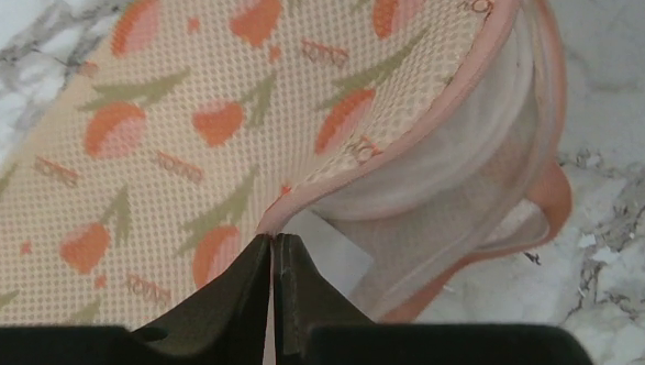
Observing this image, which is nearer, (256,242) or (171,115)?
(256,242)

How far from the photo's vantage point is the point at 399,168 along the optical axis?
176 millimetres

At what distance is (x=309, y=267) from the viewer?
110 mm

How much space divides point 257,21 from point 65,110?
9.4cm

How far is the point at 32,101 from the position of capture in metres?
0.234

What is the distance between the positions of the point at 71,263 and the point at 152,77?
0.281 ft

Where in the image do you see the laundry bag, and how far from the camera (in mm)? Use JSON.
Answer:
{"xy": [244, 101], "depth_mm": 192}

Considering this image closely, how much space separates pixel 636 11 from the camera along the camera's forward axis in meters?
0.234

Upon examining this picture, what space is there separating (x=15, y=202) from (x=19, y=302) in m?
0.043

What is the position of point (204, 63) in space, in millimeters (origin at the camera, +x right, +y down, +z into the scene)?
(-49, -49, 194)

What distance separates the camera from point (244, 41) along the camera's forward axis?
0.191 m

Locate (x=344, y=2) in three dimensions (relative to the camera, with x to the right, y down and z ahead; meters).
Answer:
(0.008, -0.067, 0.178)

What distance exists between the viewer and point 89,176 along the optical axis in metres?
0.199

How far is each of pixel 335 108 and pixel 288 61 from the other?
0.028 metres

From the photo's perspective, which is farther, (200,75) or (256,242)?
(200,75)

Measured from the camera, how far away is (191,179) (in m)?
0.197

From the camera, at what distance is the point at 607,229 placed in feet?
0.744

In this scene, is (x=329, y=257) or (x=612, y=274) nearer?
(x=329, y=257)
